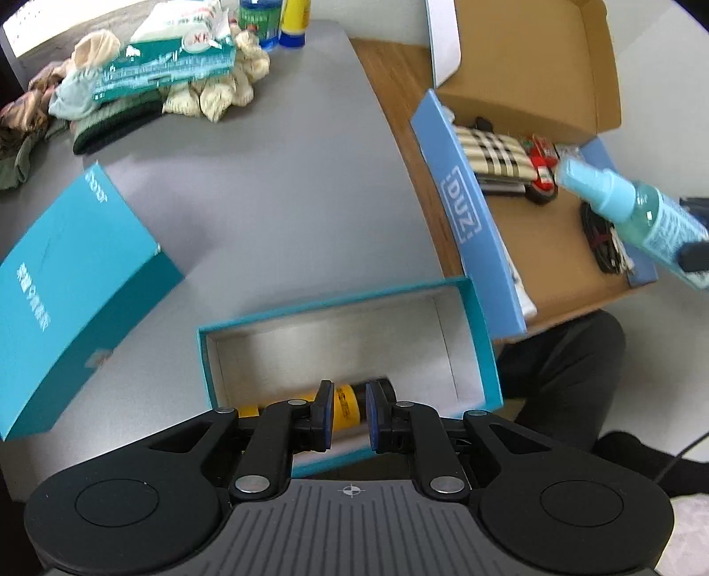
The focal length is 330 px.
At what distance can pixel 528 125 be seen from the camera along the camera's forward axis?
1.094ft

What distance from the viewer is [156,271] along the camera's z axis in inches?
6.44

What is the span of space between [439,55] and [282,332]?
0.940ft

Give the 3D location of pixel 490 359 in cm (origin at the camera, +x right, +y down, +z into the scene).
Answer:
(8.4, 3.1, 18.8)

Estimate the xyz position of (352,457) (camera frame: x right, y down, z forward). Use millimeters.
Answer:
(0, 79, 163)

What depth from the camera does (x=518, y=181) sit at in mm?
300

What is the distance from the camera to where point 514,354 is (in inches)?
20.44

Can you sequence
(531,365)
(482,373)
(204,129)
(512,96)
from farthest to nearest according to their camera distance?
(531,365) → (512,96) → (204,129) → (482,373)

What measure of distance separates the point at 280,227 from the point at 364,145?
0.350 ft

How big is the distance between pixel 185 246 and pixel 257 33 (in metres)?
0.232

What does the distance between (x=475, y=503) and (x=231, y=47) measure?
301mm

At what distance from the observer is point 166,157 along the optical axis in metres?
0.214

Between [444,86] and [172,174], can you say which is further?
[444,86]

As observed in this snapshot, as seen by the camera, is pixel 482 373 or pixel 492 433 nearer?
pixel 492 433

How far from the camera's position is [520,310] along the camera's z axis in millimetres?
234

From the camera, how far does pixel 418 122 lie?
0.300 m

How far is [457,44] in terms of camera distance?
0.690ft

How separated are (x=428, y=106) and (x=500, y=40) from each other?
0.151m

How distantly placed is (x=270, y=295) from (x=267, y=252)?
1.20 inches

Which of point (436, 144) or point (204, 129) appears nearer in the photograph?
point (204, 129)

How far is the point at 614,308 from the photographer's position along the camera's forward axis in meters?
0.577

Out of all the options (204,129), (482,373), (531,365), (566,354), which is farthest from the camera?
(531,365)

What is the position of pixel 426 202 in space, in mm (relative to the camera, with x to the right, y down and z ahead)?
(69, -100, 297)
